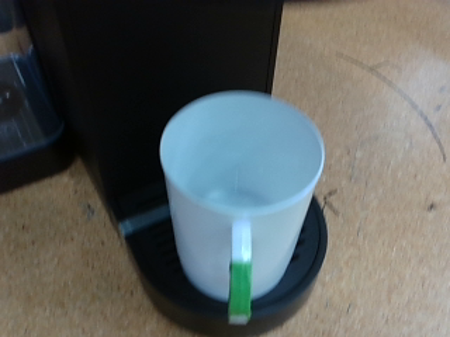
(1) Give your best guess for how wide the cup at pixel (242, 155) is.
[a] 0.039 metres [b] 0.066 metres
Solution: b
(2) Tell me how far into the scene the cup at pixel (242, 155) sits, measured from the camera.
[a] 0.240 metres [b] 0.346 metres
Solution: a
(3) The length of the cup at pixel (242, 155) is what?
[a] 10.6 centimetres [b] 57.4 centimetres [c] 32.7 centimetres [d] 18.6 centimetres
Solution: a
